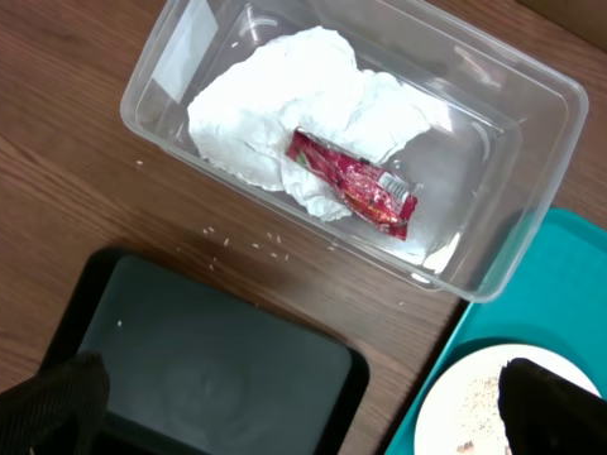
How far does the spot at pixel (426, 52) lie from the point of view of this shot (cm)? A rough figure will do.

36cm

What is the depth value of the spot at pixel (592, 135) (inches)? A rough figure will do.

16in

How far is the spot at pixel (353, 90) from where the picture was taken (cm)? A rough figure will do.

38cm

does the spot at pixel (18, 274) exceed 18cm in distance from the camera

Yes

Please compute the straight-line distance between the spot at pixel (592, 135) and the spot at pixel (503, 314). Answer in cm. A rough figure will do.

20cm

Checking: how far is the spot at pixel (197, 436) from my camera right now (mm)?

394mm

